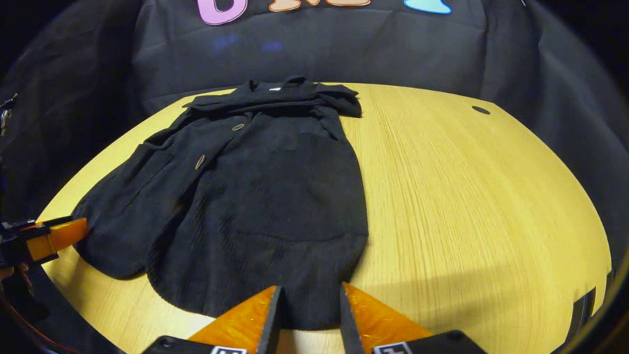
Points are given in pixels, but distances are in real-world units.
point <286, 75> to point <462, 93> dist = 64.2 cm
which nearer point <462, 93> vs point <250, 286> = Point <250, 286>
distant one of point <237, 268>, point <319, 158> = Point <319, 158>
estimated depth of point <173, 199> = 21.1 cm
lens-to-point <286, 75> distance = 80.1 cm
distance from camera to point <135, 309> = 10.8 cm
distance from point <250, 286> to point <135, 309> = 10.7 cm
